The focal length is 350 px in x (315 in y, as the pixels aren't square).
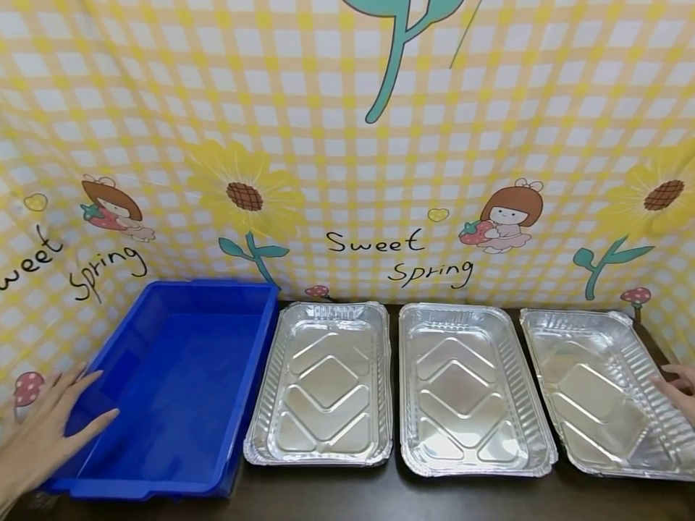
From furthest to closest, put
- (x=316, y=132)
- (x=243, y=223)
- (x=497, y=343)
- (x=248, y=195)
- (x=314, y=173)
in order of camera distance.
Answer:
(x=497, y=343), (x=243, y=223), (x=248, y=195), (x=314, y=173), (x=316, y=132)

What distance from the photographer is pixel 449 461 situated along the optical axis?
501mm

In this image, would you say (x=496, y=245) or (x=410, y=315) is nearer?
(x=496, y=245)

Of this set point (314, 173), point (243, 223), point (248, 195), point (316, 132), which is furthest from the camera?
point (243, 223)

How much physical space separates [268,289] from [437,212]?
13.44 inches

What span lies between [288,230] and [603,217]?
1.633 feet

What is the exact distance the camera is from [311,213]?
53.1 cm

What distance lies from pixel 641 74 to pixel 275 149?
0.434 m

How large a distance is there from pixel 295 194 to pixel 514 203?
327mm

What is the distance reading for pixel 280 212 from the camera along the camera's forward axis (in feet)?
1.784

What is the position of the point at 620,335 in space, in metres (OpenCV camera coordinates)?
(0.509, 0.155, 0.638)

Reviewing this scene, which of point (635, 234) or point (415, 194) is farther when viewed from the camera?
point (635, 234)

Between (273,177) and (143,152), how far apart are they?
19.8 cm

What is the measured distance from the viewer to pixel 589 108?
420 millimetres

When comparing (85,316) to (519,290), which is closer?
(85,316)

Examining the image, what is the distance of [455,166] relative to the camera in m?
0.470

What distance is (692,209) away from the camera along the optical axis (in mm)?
528

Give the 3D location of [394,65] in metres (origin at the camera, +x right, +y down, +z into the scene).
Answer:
(0.049, -0.226, 0.368)

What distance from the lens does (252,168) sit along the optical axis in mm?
483

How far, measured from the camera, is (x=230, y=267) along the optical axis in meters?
0.680

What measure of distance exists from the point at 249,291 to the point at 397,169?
378 millimetres

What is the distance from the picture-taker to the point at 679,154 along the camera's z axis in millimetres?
455

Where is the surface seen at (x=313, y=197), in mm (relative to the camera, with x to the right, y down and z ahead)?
(-49, -100, 507)
